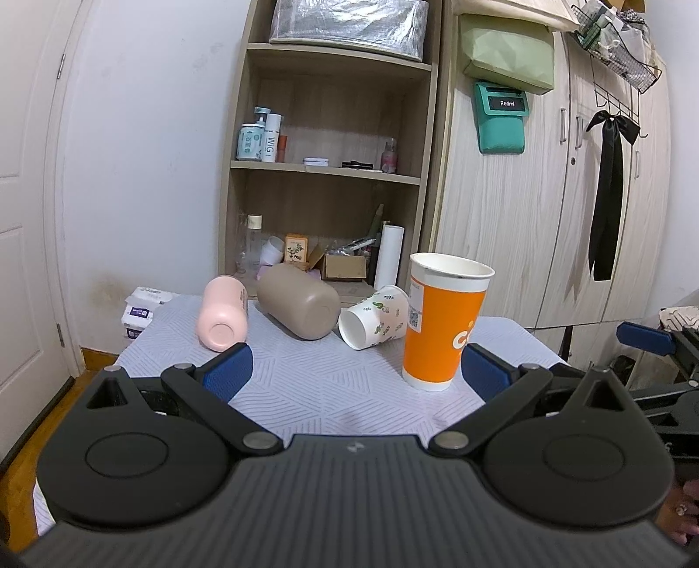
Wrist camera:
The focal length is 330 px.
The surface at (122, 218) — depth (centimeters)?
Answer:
The depth is 99.8 centimeters.
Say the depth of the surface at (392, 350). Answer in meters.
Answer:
It's roughly 0.404 meters from the lens.
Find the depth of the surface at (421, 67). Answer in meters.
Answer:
0.676 meters from the camera.
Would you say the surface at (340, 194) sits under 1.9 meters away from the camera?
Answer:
Yes.
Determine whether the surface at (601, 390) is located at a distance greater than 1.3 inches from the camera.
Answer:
Yes.
